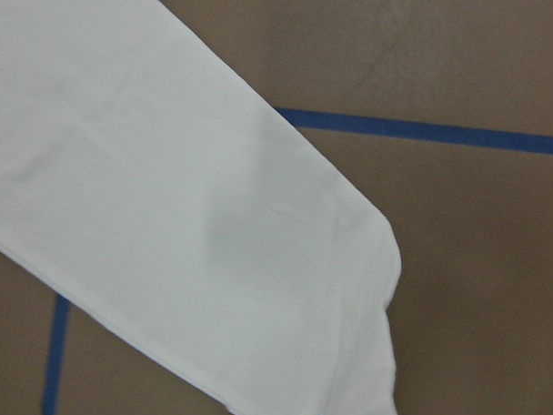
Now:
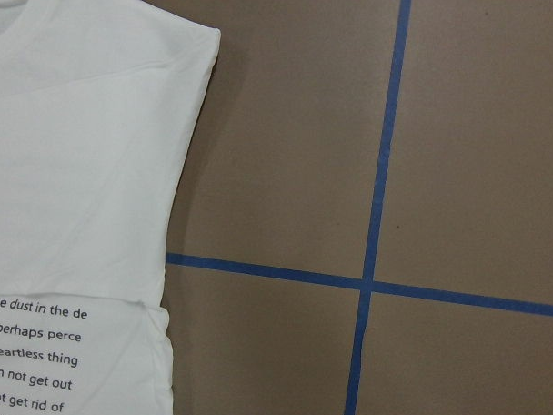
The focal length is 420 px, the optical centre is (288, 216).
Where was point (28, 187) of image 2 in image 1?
out of view
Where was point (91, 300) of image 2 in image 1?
out of view
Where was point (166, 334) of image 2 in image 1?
out of view
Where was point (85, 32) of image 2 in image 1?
out of view
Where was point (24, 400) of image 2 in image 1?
out of view
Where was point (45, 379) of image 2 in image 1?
out of view
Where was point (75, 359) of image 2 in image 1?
out of view
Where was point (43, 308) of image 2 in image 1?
out of view
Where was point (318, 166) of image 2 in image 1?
out of view
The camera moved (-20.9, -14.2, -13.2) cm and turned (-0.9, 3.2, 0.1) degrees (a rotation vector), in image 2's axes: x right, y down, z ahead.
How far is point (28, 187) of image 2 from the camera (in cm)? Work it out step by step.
In image 1: out of view, so can't triangulate
Estimated depth ≈ 40.0 cm
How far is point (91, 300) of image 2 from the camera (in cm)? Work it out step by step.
In image 1: out of view, so can't triangulate
Estimated depth ≈ 39.0 cm
